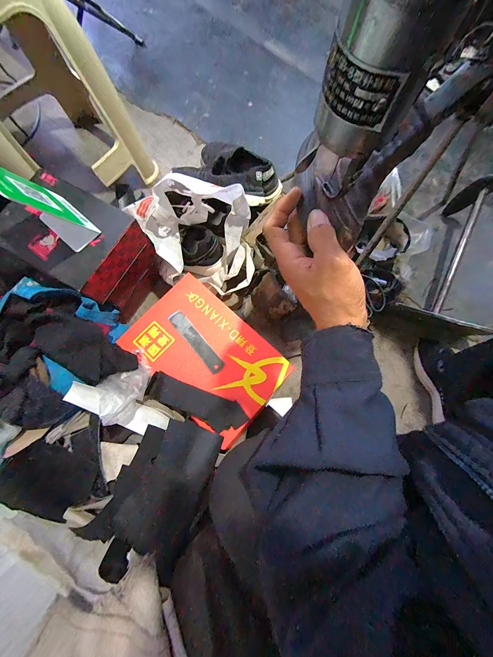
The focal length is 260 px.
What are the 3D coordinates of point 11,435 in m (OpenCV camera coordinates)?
(-0.377, 0.172, 0.413)

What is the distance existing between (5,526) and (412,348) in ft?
3.005

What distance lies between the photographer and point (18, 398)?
414 millimetres

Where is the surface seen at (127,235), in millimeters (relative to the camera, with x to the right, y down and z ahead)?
(-226, -176, 488)

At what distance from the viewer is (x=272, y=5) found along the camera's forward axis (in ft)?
3.087

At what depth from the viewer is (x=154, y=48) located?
84.4cm

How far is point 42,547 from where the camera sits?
1.421 feet

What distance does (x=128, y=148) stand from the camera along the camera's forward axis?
642mm

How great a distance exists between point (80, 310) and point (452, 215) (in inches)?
40.61

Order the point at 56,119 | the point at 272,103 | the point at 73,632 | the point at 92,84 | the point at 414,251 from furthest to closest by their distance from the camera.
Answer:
the point at 272,103 → the point at 56,119 → the point at 414,251 → the point at 92,84 → the point at 73,632

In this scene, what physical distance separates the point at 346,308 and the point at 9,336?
528 mm

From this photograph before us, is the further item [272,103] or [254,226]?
[272,103]

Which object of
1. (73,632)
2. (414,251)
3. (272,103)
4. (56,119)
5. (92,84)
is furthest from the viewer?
(272,103)

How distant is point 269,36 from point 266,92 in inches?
11.37

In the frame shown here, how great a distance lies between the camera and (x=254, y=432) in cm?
55.2

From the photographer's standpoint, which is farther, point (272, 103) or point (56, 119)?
point (272, 103)

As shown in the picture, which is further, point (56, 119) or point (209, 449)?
point (56, 119)

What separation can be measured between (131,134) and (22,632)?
97.3cm

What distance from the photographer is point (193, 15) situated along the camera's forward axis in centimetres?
91.6

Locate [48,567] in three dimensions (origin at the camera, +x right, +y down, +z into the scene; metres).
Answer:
(-0.331, 0.400, 0.430)

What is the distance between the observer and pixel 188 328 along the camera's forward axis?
0.554m

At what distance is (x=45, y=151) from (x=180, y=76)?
0.500m

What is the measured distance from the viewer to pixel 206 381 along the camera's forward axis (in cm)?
52.4
